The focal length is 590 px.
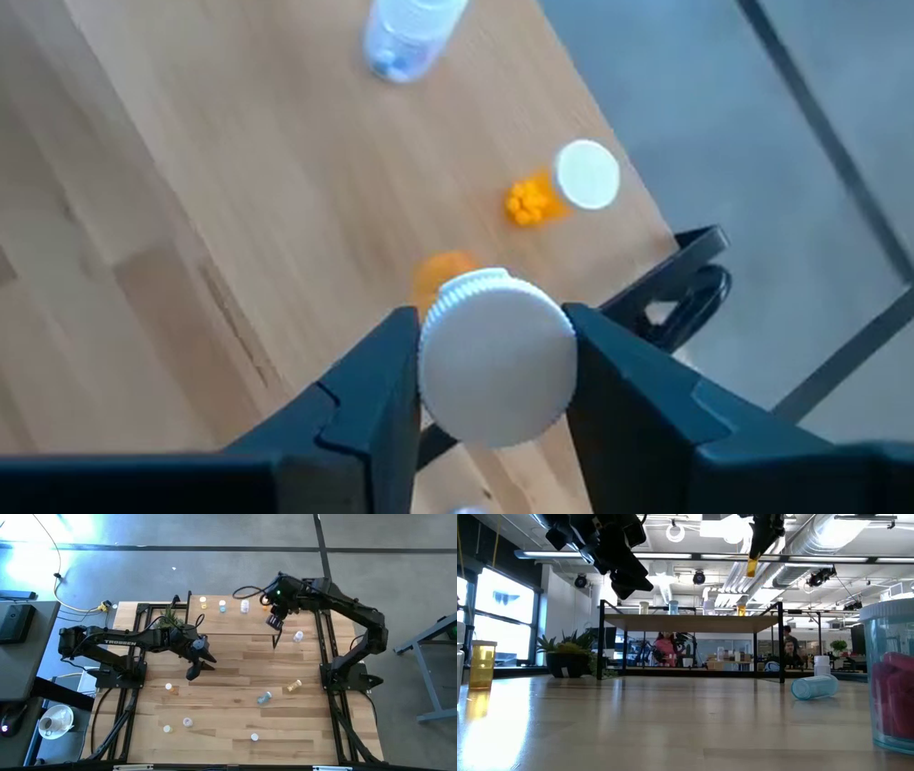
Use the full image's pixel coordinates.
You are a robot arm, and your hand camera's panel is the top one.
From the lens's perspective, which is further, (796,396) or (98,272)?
(796,396)

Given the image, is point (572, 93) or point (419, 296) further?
point (572, 93)

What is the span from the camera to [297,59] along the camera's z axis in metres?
0.254

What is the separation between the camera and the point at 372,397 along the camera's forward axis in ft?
0.231

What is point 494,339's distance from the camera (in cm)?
9.4

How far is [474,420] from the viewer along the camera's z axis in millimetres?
96

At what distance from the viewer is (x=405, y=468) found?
84mm

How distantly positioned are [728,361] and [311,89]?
1403 mm

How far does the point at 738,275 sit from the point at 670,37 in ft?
2.036

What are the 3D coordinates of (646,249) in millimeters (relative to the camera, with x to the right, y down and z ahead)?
(94, -4, 294)

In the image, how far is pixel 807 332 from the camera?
4.936ft

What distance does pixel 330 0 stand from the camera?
0.261m

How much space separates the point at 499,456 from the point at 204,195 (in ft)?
0.898

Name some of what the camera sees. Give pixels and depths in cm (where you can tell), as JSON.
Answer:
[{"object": "white cap", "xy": [496, 357], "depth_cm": 9.4}, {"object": "clear bluish bottle", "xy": [414, 5]}, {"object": "orange-filled bottle", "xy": [561, 185], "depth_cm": 21.6}]

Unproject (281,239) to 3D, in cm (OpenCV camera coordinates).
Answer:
(-7.3, -0.7, 24.4)

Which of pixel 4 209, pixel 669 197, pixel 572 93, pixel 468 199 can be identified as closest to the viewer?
pixel 468 199

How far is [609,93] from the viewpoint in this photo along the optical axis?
1408 mm

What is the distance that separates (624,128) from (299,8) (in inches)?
49.55
